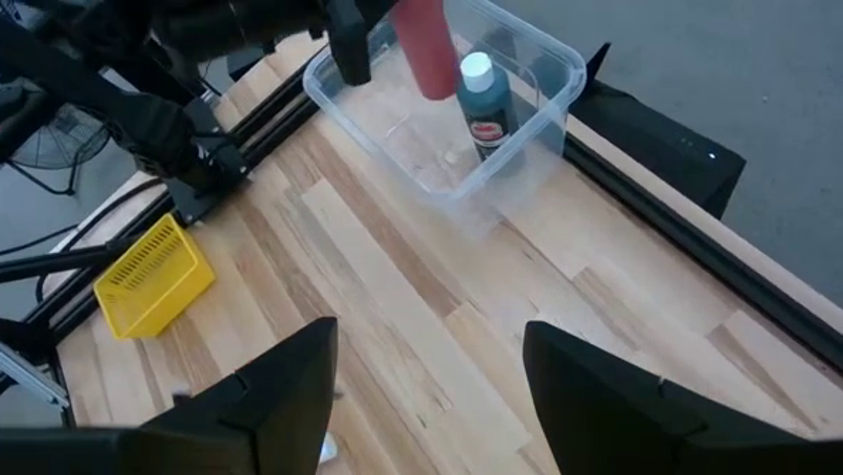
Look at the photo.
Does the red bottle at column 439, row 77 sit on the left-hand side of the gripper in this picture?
No.
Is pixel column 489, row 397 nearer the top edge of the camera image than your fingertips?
No.
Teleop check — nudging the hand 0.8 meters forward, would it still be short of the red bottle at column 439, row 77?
No.
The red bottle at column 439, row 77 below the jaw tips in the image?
No.
